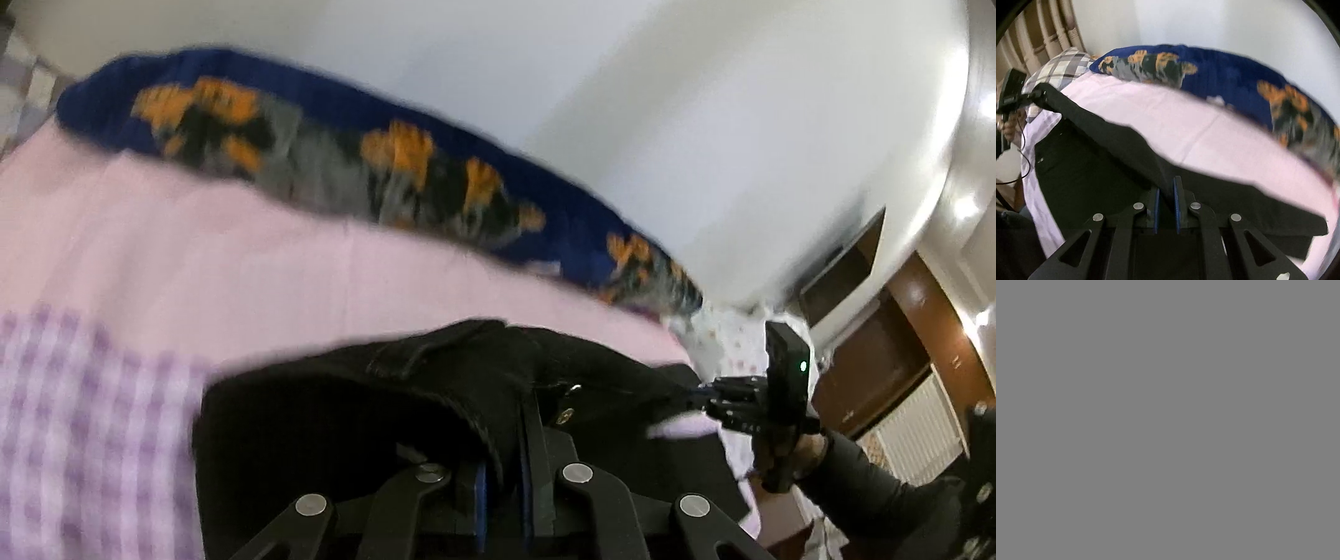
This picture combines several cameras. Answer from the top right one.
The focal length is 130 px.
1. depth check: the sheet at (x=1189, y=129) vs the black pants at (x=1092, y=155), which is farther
The sheet
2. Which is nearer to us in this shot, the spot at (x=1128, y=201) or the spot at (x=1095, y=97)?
The spot at (x=1128, y=201)
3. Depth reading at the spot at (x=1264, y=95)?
18.7 centimetres
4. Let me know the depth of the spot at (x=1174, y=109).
30.2 centimetres
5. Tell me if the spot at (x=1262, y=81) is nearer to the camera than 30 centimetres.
Yep
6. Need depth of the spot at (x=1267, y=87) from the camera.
18.0 centimetres
